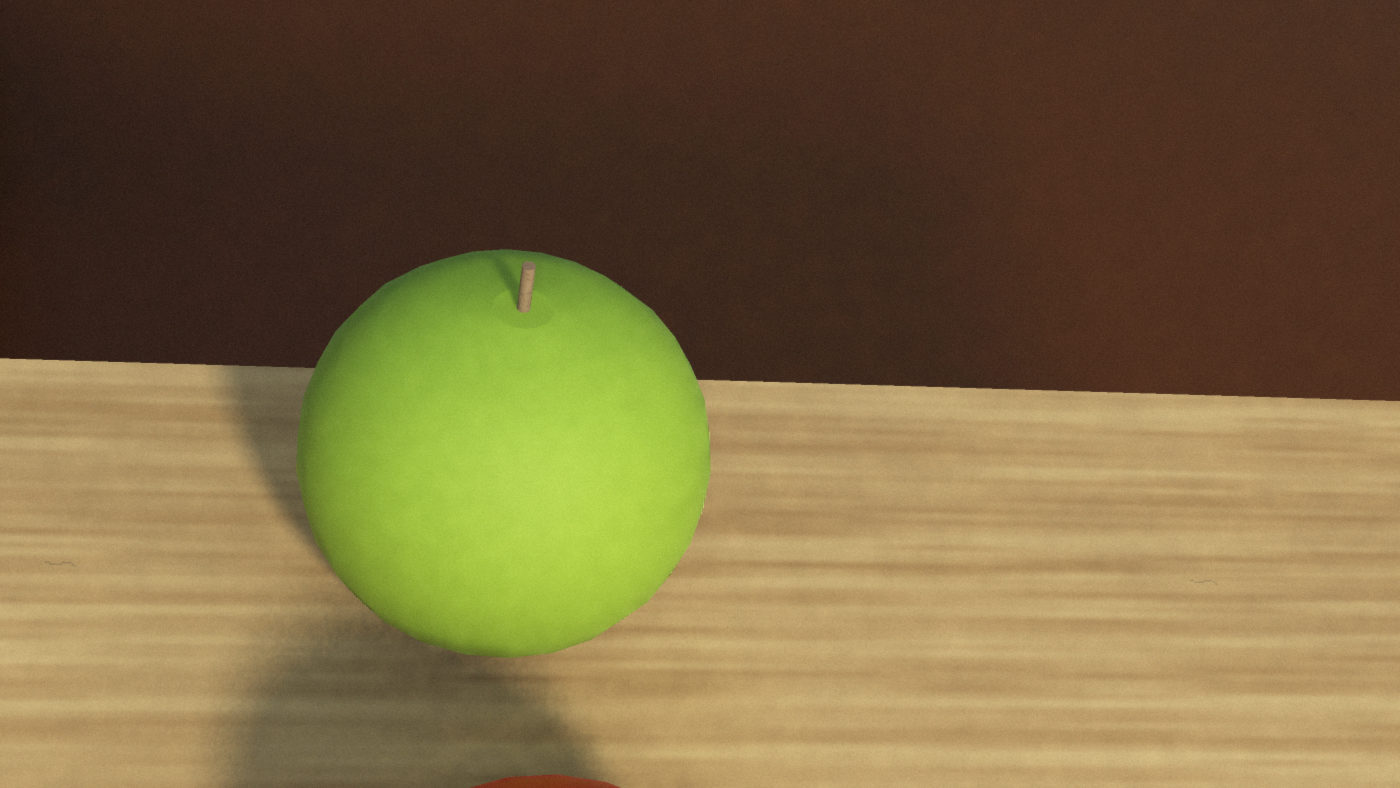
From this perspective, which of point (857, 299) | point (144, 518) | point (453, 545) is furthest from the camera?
point (857, 299)

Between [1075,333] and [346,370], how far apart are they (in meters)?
1.40

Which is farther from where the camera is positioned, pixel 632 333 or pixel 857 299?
pixel 857 299

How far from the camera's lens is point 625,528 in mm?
449

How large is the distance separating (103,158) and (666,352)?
55.48 inches

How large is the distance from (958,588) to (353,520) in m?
0.14

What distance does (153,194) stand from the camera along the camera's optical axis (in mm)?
1775

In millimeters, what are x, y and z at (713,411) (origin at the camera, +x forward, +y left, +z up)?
(551, -3, -4)

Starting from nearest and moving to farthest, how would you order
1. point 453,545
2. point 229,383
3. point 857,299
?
point 453,545, point 229,383, point 857,299

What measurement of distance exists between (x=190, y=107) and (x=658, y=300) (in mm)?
395

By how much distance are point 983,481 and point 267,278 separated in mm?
1237

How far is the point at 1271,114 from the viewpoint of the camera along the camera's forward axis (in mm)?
2069

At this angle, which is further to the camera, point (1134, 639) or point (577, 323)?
point (1134, 639)

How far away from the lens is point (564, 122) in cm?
191.3

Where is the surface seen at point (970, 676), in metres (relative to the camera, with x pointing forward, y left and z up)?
(0.503, -0.055, -0.058)

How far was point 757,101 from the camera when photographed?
1.97 metres

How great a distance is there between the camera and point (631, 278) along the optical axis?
5.850 feet

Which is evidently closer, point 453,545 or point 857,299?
point 453,545

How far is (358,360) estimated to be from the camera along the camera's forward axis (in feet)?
1.49

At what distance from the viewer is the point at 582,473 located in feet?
1.45

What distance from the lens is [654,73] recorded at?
6.499 feet

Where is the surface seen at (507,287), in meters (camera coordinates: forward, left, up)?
(0.458, 0.036, 0.020)
